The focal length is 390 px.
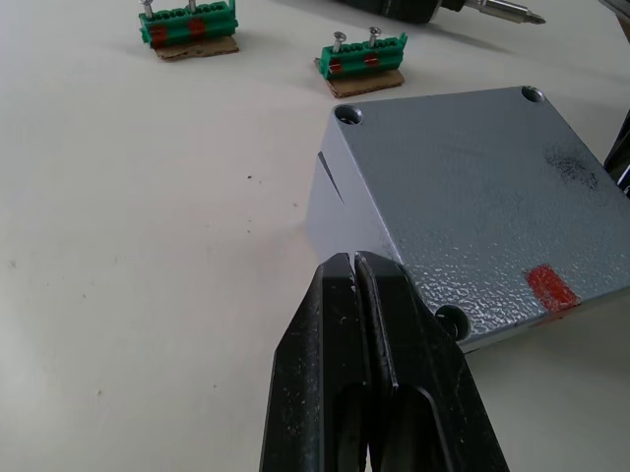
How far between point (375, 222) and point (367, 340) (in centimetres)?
3.5

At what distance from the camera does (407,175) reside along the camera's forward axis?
0.10 metres

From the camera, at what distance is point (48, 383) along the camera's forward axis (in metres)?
0.12

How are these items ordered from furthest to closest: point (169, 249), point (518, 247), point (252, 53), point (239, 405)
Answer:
point (252, 53) → point (169, 249) → point (239, 405) → point (518, 247)

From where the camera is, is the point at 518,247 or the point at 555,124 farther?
the point at 555,124

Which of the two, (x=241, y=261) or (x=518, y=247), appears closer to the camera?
(x=518, y=247)

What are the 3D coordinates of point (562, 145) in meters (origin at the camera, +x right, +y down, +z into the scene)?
(0.076, -0.028, 0.118)

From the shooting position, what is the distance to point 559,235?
101 millimetres

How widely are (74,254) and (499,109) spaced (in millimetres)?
152

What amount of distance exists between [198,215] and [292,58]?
11.3 centimetres

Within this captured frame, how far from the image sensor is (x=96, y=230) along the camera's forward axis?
14.2cm

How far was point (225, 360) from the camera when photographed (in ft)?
0.41

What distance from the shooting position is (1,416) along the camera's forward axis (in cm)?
10.9

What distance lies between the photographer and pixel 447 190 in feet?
0.34

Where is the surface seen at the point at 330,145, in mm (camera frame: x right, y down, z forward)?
(4, -26, 114)

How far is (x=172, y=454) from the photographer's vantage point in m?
0.11

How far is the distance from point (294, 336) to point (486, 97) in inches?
3.98

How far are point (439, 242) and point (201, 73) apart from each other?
0.16 m

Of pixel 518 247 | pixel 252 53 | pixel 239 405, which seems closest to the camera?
pixel 518 247

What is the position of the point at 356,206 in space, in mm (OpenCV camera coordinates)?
(11, -8, 106)

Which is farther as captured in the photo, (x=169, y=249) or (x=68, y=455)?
(x=169, y=249)

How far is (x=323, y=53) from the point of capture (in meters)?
0.20
